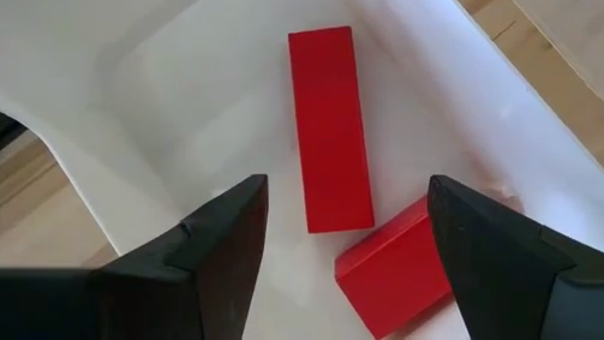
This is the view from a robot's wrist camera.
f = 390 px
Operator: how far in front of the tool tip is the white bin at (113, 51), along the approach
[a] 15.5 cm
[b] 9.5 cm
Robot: b
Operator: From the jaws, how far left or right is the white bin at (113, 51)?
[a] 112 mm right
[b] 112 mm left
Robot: b
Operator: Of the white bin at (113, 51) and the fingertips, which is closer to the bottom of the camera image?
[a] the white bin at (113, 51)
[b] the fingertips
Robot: b
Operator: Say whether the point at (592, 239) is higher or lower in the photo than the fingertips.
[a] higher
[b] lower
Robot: b
